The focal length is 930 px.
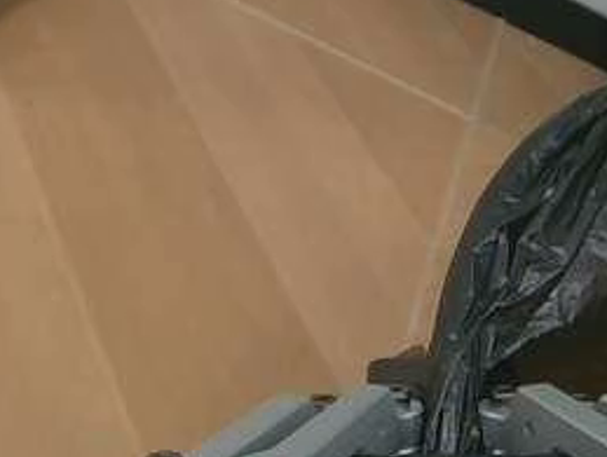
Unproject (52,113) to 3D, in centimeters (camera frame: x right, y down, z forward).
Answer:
(-18.1, -8.4, 68.6)

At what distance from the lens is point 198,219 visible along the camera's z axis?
661mm

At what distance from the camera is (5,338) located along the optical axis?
54.5 centimetres

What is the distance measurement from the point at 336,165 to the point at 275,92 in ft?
0.308

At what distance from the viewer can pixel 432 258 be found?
71.5 centimetres

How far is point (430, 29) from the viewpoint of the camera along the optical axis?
3.194 feet

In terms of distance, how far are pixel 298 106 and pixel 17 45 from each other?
0.230 metres

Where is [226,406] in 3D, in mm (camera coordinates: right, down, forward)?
(-44, 104, 560)

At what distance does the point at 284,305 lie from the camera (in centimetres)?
63.3

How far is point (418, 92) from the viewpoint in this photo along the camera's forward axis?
878mm

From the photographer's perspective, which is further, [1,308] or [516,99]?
[516,99]

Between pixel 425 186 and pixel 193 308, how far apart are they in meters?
0.260

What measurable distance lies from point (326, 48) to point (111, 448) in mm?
478

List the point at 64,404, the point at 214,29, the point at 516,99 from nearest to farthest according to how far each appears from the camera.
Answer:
the point at 64,404, the point at 214,29, the point at 516,99

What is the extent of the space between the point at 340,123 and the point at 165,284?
0.853ft

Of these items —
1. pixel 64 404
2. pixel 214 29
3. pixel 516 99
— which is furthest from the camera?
pixel 516 99

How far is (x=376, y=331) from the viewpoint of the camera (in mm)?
644

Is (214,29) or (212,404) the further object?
(214,29)

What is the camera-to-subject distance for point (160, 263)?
0.622 metres

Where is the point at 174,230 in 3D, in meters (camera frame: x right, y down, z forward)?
(-0.087, 0.001, 0.647)

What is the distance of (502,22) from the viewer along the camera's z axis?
1.041 metres

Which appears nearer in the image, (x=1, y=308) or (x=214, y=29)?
(x=1, y=308)

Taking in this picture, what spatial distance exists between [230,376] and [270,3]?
44.8 cm
